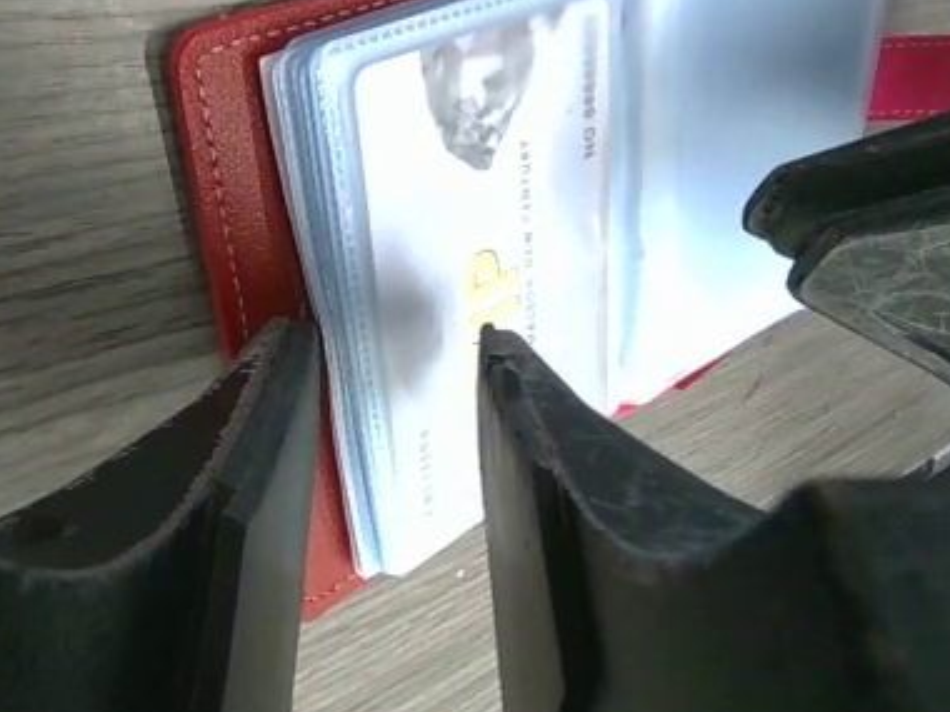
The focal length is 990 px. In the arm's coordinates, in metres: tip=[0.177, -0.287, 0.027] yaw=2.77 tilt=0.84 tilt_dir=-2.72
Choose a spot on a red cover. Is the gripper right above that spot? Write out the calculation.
Red cover: pixel (926, 78)
Spot straight below the gripper: (377, 346)
Gap right in the image ≈ 0.145 m
Gap up in the image ≈ 0.030 m
Image right, in the arm's axes = (cos(yaw), sin(yaw)) = (cos(2.77), sin(2.77)) = (-0.932, 0.363)
Image up, in the arm's axes = (-sin(yaw), cos(yaw)) = (-0.363, -0.932)
Move = gap right × image right + gap up × image up = 0.145 × (-0.932, 0.363) + 0.030 × (-0.363, -0.932) = (-0.146, 0.025) m
Target = tip + move = (0.177, -0.287) + (-0.146, 0.025) = (0.031, -0.262) m
Distance to move = √((-0.146)² + 0.025²) = 0.148 m
Lined up (within 0.02 m)? 0.148 ≥ 0.02, so no
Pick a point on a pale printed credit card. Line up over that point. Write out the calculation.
Pale printed credit card: pixel (481, 128)
Spot straight below the gripper: (377, 346)
Gap right in the image ≈ 0.018 m
Gap up in the image ≈ 0.033 m
Image right, in the arm's axes = (cos(yaw), sin(yaw)) = (cos(2.77), sin(2.77)) = (-0.932, 0.363)
Image up, in the arm's axes = (-sin(yaw), cos(yaw)) = (-0.363, -0.932)
Move = gap right × image right + gap up × image up = 0.018 × (-0.932, 0.363) + 0.033 × (-0.363, -0.932) = (-0.029, -0.024) m
Target = tip + move = (0.177, -0.287) + (-0.029, -0.024) = (0.148, -0.311) m
Distance to move = √((-0.029)² + (-0.024)²) = 0.038 m
Lined up already (within 0.02 m)? 0.038 ≥ 0.02, so no
